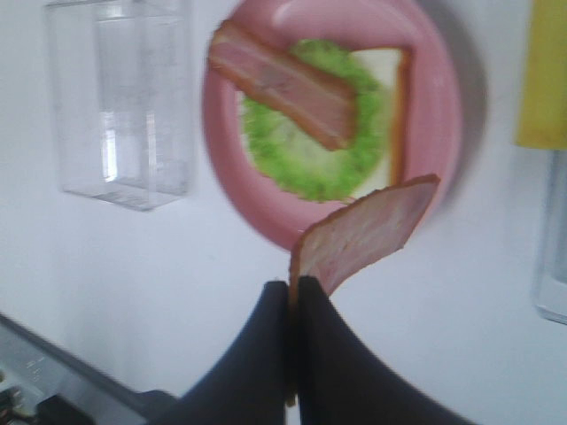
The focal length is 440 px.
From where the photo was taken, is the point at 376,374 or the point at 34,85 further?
the point at 34,85

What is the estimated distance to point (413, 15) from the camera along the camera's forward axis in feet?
0.883

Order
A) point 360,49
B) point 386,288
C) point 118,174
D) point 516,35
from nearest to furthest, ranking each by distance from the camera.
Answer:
point 516,35, point 360,49, point 386,288, point 118,174

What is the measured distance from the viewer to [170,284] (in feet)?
1.530

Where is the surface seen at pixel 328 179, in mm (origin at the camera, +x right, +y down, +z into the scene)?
(32, -12, 315)

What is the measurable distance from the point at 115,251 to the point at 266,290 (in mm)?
439

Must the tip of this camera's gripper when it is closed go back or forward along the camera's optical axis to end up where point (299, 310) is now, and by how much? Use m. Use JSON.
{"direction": "back", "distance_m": 0.020}

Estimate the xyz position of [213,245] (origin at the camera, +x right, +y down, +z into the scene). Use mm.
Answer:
(-68, 47, 424)

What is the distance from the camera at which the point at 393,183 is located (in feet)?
0.971

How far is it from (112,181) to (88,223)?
7.5 cm

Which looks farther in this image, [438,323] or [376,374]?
[438,323]

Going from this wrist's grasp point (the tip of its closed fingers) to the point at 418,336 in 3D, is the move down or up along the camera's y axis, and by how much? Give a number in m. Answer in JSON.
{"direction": "down", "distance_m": 0.071}

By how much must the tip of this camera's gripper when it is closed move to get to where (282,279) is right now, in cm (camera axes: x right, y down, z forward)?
(-0.1, 4.1, 26.6)

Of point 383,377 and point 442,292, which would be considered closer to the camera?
point 383,377

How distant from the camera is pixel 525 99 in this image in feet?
0.669

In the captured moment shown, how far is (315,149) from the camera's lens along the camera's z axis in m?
0.316

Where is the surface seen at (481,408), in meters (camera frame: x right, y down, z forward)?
(0.136, 0.146, 0.308)

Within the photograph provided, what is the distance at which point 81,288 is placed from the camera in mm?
555

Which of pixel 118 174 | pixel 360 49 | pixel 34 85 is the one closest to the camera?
pixel 360 49

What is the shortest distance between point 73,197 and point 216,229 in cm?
22.3

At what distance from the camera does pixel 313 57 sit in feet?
1.003

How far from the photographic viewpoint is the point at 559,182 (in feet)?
0.870

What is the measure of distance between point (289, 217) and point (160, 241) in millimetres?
170

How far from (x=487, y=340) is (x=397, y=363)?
0.230 feet

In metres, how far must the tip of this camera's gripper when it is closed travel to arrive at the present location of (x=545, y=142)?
0.161

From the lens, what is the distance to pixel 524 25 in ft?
0.863

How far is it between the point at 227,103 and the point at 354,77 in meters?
0.122
